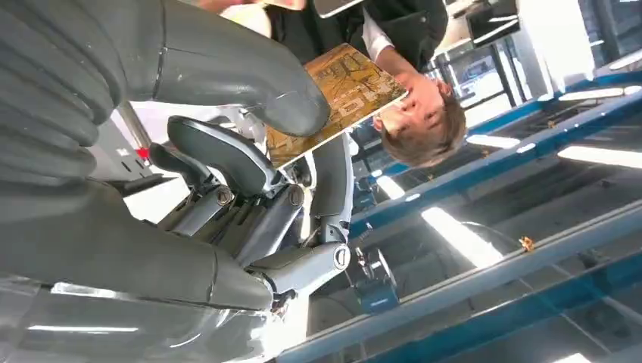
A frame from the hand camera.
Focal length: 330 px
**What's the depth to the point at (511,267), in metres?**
2.305 m.

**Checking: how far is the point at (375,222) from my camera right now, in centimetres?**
416.0 cm.

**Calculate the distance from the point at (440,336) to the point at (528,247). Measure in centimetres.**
91.5 cm.

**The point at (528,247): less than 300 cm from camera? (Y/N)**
Y.

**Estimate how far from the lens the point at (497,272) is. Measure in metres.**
2.321 m.

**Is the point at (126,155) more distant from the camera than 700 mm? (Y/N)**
Y.

